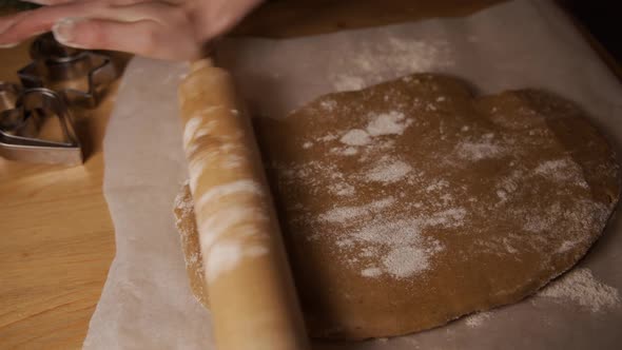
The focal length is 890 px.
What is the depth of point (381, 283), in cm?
55.1
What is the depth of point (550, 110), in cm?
65.7
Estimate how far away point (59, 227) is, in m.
0.62
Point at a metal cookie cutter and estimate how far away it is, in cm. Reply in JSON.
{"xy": [67, 71], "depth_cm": 71.8}
